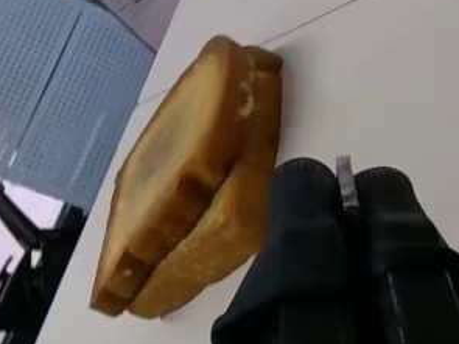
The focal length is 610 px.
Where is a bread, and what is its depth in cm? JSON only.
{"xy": [227, 234], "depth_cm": 25.6}
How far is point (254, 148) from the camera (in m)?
0.279
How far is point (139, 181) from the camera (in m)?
0.334
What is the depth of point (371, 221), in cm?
8.0
